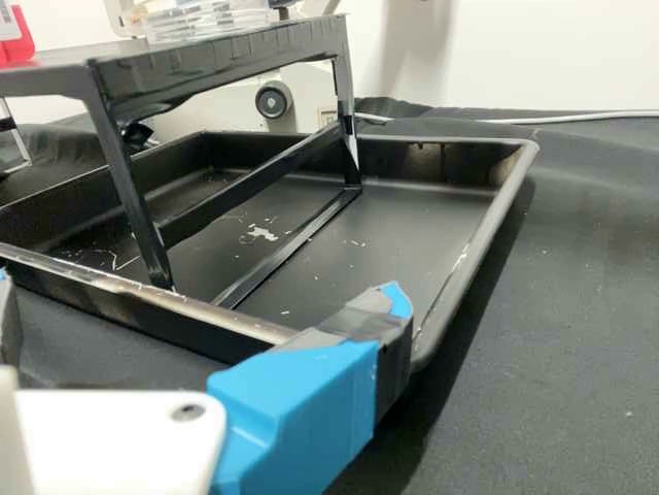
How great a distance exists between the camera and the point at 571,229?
320 millimetres

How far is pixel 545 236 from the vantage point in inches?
12.45

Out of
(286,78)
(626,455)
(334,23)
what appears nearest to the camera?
(626,455)

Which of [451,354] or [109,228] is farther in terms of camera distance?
[109,228]

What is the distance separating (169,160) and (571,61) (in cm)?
49.7

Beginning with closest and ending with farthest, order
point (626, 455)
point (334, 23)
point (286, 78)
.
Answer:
point (626, 455) → point (334, 23) → point (286, 78)

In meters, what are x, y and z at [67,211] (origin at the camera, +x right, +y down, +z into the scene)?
(-0.226, -0.032, 0.405)

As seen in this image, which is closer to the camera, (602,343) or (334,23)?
(602,343)

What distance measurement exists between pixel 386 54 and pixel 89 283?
0.566 metres

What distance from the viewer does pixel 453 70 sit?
646 millimetres

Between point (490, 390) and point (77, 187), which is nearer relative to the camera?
point (490, 390)

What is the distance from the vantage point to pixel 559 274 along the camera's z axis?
0.278 meters

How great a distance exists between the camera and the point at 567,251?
11.74 inches

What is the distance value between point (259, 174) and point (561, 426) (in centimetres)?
21.6

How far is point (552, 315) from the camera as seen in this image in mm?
248

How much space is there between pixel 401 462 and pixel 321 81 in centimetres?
44.3

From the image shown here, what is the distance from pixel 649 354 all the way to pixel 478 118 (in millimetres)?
446

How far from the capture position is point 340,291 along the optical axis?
11.43 inches

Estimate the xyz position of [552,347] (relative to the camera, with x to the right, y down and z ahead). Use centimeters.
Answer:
(11.0, 4.8, 22.8)

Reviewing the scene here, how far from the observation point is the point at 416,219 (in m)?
0.363

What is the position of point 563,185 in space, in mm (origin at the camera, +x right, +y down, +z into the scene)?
(194, -52, 381)

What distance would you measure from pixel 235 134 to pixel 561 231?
0.340 m

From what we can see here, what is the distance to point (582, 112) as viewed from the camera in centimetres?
56.8
